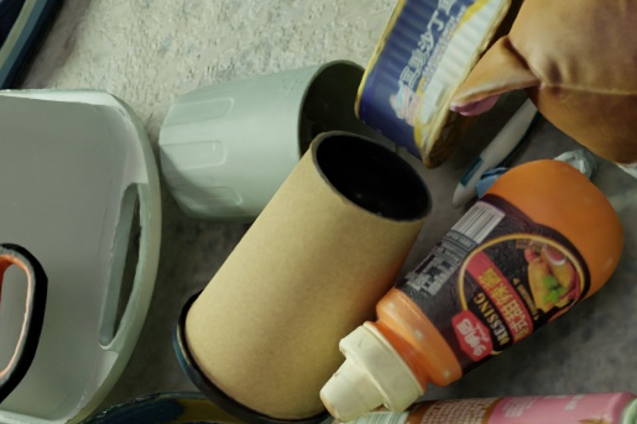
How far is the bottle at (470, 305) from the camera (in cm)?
50.0
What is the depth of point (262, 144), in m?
0.574
